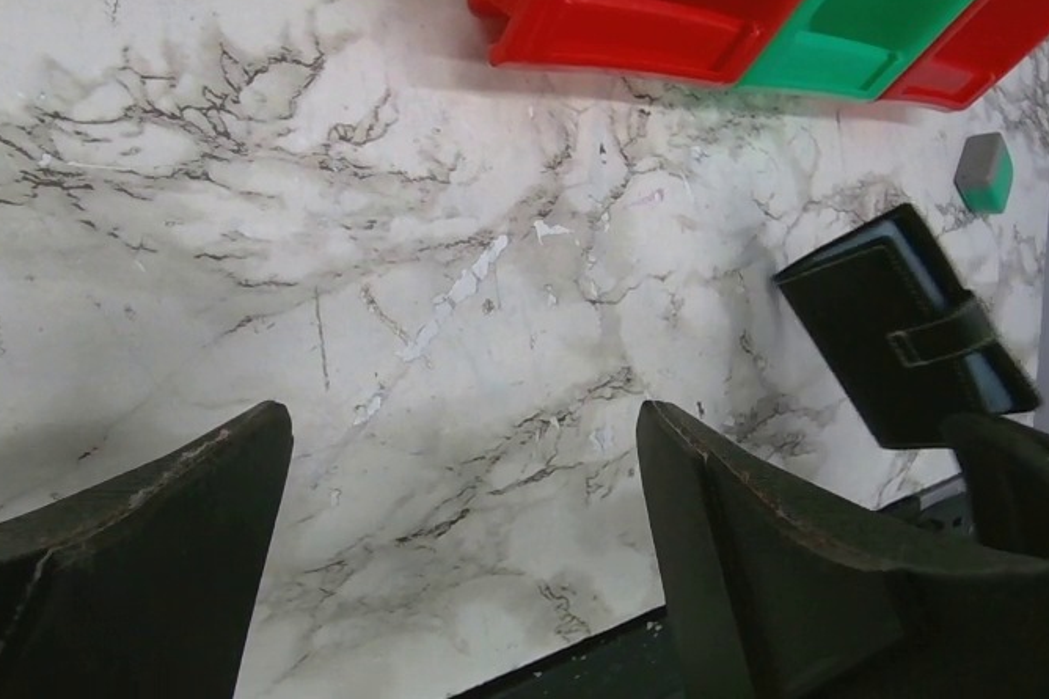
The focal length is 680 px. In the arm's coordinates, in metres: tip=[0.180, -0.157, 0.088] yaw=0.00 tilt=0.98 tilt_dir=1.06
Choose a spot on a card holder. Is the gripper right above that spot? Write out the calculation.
Card holder: pixel (902, 330)
Where the gripper would land: (322, 378)
Gap right in the picture: about 0.241 m
Gap up in the picture: about 0.010 m
Picture right, in the arm's axes = (cos(yaw), sin(yaw)) = (cos(0.00), sin(0.00)) = (1.000, 0.000)
Picture up, in the arm's axes = (-sin(yaw), cos(yaw)) = (0.000, 1.000)
Move = gap right * picture right + gap up * picture up = 0.241 * (1.000, 0.000) + 0.010 * (0.000, 1.000) = (0.241, 0.010) m
New position = tip + move = (0.180, -0.157) + (0.241, 0.010) = (0.421, -0.147) m
Distance to move = sqrt(0.241^2 + 0.010^2) = 0.241 m
Lined up (within 0.02 m)? 0.241 >= 0.02, so no
